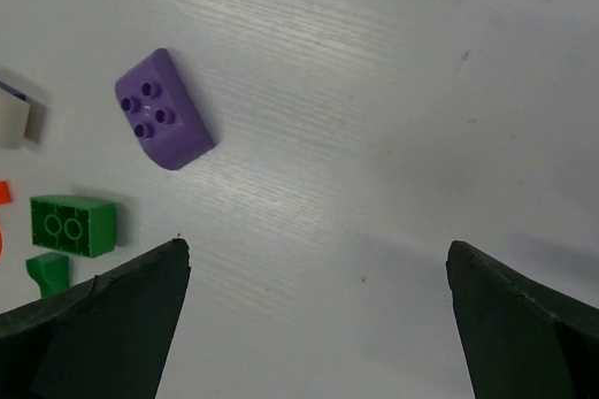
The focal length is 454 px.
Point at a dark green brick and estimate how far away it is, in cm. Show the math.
Position in the image: (74, 224)
Edges: (31, 223), (117, 230)
Span in pixels = √((117 − 31)² + (230 − 223)²) = 86 px
Physical span ≈ 5.3 cm
Depth = focal length × physical span / span in pixels = 454 × 5.3 / 86 = 28.0 cm
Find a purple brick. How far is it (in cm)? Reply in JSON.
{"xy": [161, 124], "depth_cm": 24.1}
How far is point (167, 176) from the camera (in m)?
0.271
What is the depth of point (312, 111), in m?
0.238
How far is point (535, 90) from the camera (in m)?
0.205
